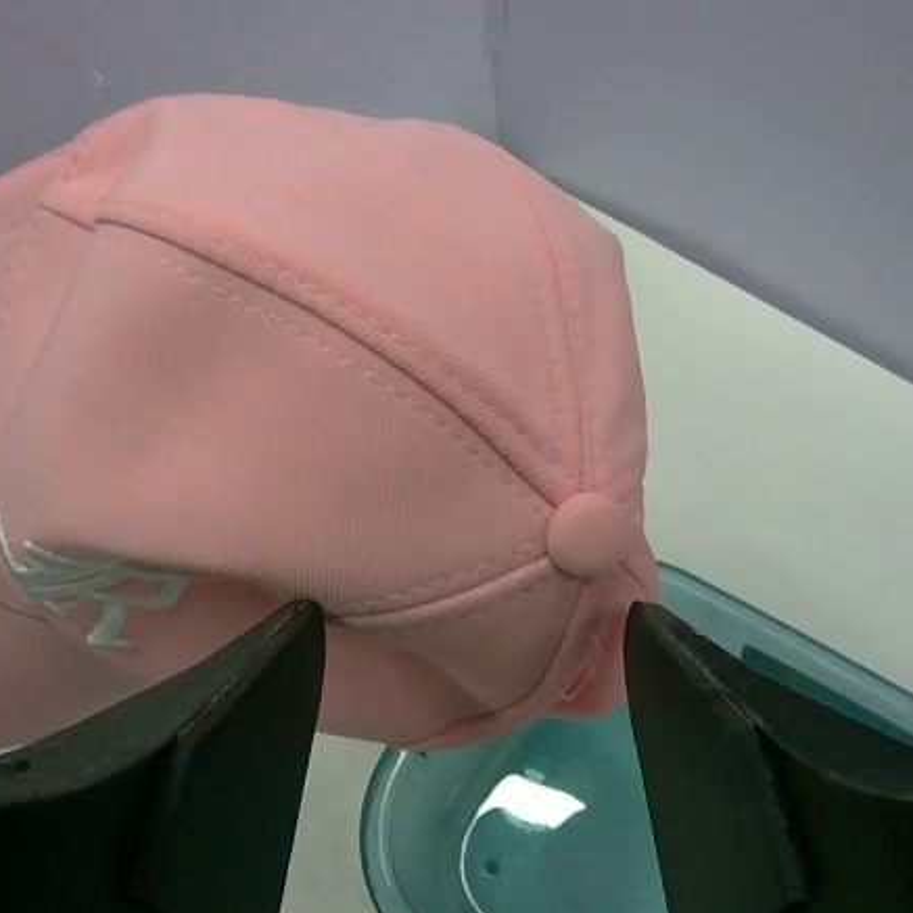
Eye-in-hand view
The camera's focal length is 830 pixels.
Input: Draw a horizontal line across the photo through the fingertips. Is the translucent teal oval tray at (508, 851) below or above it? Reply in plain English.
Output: The translucent teal oval tray at (508, 851) appears below the fingertips in the photo.
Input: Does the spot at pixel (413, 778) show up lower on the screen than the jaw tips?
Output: Yes.
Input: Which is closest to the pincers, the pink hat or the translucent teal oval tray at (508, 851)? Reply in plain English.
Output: Looks like the pink hat.
